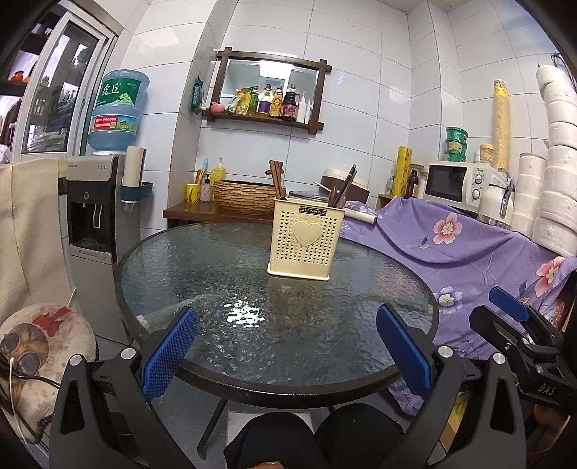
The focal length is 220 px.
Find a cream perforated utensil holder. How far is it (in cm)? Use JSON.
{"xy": [304, 241], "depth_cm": 43.7}
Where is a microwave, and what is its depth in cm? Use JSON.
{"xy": [454, 182], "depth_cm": 86.9}
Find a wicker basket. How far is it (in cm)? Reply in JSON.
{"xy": [242, 195], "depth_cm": 97.4}
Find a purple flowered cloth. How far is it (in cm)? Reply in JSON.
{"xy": [451, 245], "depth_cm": 74.0}
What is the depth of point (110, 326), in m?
0.808
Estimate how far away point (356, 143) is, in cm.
136.9
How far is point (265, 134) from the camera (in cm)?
129.0
